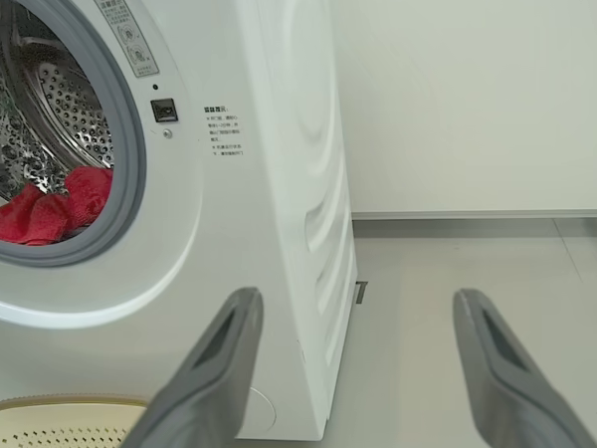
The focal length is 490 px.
- Let me know the depth of the surface at <324, 3>. Measure in cm. A rough figure will do.
- 77 cm
- quick check: the surface at <243, 151> or the surface at <411, 372> closer to cam?
- the surface at <243, 151>
- Can you tell how far the surface at <356, 364> is from the camera? Measure in cm. A rough figure will do.
- 77 cm
- Tell me the distance between the camera and the surface at <440, 40>. Measure in cm. A rough figure will do.
- 92 cm
